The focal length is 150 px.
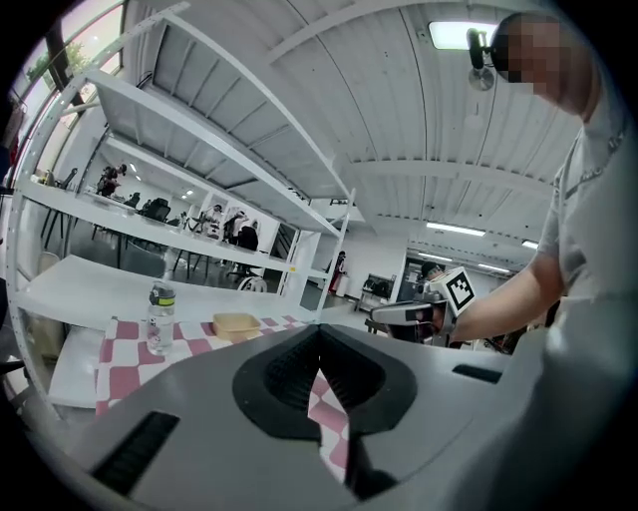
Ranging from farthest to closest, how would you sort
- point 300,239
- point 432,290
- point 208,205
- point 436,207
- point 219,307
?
point 208,205, point 436,207, point 300,239, point 219,307, point 432,290

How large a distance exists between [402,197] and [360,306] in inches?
134.83

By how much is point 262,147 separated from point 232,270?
3133 millimetres

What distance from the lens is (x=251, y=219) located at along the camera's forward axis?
4.170m

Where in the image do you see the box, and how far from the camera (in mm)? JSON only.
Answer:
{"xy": [236, 323], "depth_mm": 517}

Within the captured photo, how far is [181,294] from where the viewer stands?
2.407 feet

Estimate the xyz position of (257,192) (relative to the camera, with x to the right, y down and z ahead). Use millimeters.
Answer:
(-405, -414, 935)

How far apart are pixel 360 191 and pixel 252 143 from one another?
248.9 centimetres

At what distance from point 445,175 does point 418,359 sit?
2.550 metres

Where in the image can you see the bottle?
(160, 317)

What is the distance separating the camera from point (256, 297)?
53.22 inches

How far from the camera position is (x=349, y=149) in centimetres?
205.1

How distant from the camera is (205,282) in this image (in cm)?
203.7

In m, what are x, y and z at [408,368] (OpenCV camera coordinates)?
(0.037, 0.048, 0.048)

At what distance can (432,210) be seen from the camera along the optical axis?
2765 millimetres

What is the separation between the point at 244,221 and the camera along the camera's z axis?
336.5cm

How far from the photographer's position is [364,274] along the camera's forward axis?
4.787 m

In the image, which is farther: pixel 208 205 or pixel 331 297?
pixel 208 205

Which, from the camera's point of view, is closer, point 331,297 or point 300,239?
point 300,239
